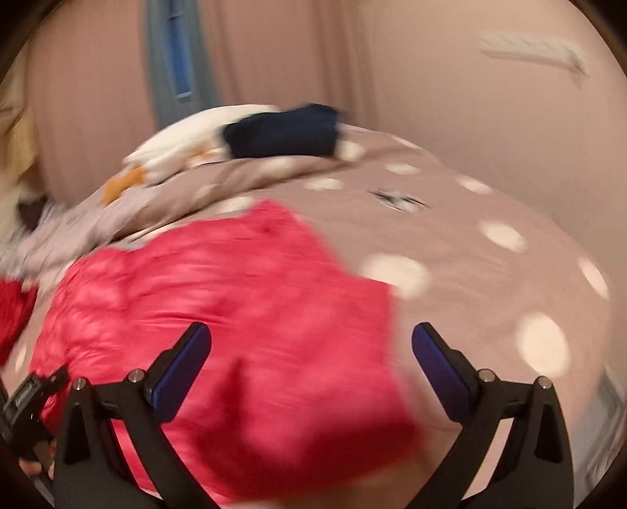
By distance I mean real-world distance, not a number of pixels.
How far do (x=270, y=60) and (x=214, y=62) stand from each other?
317mm

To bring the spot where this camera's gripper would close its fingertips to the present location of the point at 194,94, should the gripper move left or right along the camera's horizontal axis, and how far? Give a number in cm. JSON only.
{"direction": "left", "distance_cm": 66.8}

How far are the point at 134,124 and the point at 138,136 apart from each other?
8.4cm

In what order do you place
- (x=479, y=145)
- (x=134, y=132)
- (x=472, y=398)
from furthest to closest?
(x=134, y=132), (x=479, y=145), (x=472, y=398)

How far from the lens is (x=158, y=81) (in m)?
0.874

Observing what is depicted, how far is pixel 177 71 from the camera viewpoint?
0.881m

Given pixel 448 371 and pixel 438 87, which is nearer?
pixel 448 371

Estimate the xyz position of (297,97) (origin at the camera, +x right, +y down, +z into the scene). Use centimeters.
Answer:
(-9.4, -91.0, 115.5)

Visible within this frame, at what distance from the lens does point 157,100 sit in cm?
93.9

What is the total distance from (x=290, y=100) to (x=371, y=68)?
0.583 meters

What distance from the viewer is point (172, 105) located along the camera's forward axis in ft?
3.255

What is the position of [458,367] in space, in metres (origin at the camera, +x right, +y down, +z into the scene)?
(0.051, 0.039, 0.067)

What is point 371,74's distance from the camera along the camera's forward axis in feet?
3.839

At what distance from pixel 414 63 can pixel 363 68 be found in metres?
0.364

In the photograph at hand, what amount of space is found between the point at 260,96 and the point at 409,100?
2.754 ft

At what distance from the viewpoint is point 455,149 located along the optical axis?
95.0cm

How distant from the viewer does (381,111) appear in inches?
53.08

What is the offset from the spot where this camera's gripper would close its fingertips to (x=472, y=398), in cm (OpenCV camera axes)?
(4.8, 0.8, -7.6)

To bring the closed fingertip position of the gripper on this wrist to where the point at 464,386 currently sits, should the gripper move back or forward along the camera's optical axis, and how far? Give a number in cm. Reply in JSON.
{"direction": "back", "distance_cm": 7.1}

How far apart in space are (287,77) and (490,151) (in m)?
1.111

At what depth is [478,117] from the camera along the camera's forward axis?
0.735 m

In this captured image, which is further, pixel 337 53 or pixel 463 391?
pixel 337 53

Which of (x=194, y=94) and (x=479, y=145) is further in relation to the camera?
(x=194, y=94)

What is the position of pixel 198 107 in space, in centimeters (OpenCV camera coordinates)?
(-64.7, -84.5, 104.9)

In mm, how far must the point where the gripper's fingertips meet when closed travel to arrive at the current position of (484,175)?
1117

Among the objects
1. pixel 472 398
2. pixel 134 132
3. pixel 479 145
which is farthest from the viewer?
pixel 134 132

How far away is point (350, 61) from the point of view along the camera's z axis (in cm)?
109.7
